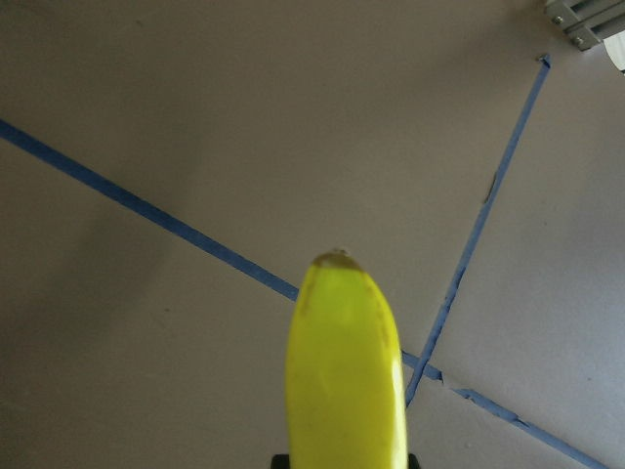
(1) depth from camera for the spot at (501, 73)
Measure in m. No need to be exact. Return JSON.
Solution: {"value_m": 0.44}
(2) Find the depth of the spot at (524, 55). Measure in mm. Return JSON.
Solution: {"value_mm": 450}
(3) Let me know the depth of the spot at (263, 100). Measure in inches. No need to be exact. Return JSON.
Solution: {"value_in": 14}
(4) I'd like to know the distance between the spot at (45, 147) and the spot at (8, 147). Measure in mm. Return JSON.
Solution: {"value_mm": 20}
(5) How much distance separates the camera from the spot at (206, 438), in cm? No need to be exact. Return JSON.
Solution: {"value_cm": 32}
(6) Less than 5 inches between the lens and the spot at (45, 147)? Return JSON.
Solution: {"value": false}
